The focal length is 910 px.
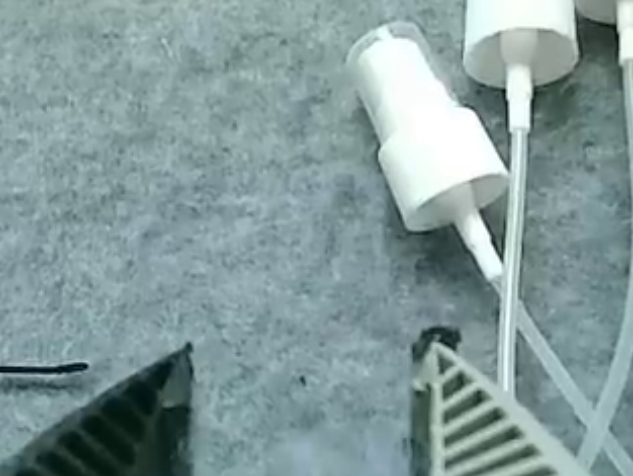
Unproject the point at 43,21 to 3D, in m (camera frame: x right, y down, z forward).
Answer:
(-0.071, -0.056, 0.232)

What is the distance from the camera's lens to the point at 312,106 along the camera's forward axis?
21.2cm

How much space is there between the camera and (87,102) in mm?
222

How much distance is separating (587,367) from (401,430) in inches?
1.50

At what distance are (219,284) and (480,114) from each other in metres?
0.068

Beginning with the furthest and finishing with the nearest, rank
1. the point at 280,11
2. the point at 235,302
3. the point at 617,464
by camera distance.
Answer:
the point at 280,11 → the point at 235,302 → the point at 617,464

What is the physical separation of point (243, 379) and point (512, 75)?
84 mm

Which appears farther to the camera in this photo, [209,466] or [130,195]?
[130,195]

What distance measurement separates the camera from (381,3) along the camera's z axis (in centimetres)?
21.9

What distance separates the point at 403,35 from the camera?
8.44 inches

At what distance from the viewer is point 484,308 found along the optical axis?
192 mm

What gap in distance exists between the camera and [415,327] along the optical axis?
19.3 centimetres

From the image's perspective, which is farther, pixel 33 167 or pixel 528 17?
pixel 33 167

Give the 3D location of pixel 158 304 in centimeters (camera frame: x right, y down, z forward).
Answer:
(-3.5, 1.5, 20.2)

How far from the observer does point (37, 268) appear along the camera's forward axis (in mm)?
209

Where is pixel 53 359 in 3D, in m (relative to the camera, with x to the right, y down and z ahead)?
(-0.059, 0.027, 0.201)

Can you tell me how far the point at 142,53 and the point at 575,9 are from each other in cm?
10.1

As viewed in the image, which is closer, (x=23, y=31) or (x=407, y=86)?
(x=407, y=86)

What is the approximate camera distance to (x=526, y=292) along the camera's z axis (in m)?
0.192

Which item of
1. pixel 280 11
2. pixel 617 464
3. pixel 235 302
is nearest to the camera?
pixel 617 464

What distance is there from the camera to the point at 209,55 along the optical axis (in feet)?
0.725

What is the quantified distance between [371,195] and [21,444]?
95 millimetres

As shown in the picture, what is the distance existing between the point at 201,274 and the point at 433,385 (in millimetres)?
87
